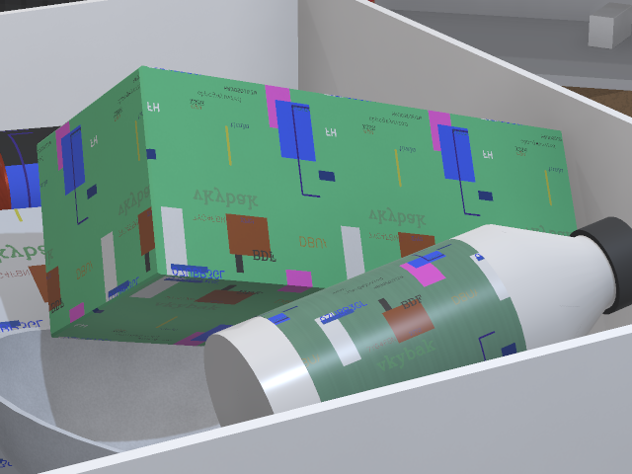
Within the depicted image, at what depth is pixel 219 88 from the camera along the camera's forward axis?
0.63m

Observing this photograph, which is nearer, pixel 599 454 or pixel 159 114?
pixel 599 454

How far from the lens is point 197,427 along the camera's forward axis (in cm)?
67.2

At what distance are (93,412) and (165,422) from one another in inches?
1.04

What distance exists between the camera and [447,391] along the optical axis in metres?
0.49

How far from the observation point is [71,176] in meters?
0.64

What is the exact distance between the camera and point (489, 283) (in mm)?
591

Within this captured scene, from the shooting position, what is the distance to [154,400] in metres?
0.67

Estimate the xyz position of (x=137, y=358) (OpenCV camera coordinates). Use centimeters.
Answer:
(-6.3, 4.3, 67.7)

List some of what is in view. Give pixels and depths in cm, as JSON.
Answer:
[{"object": "box", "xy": [264, 198], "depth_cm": 62.5}]

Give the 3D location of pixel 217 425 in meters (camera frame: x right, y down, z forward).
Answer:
(-0.035, 0.066, 0.672)

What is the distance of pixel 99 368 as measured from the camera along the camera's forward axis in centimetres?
66.9

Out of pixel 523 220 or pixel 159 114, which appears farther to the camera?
pixel 523 220

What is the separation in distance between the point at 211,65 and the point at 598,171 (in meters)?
0.24

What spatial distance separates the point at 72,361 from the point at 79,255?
4.7cm

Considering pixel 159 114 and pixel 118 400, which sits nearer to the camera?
pixel 159 114

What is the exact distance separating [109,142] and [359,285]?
9.9 cm

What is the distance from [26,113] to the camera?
0.84m
